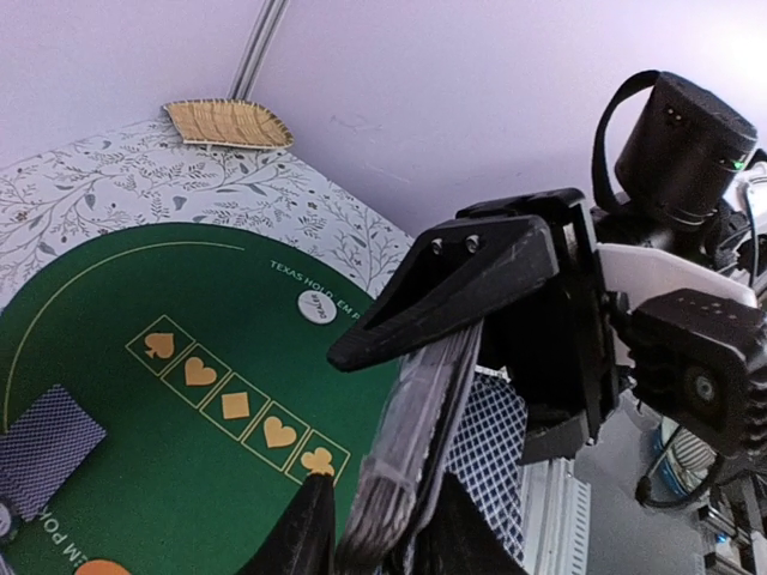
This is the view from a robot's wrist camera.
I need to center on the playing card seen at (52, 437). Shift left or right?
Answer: left
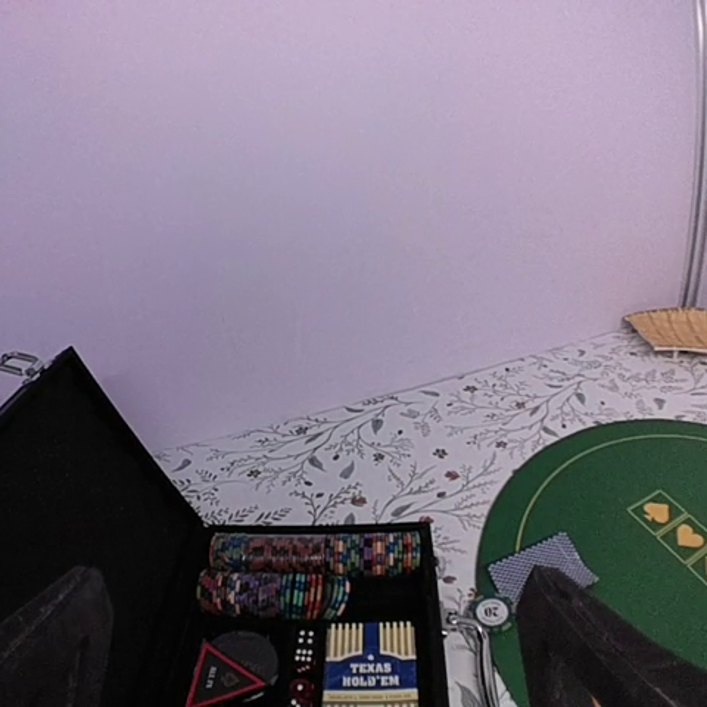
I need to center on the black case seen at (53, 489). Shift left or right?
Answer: left
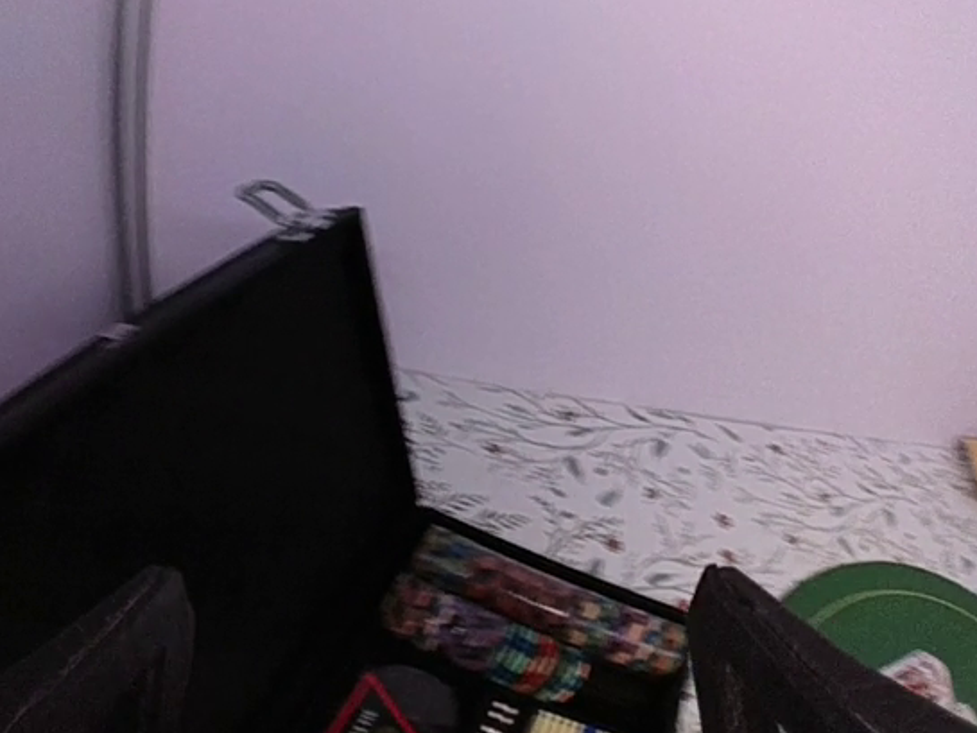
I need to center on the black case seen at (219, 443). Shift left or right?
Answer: left
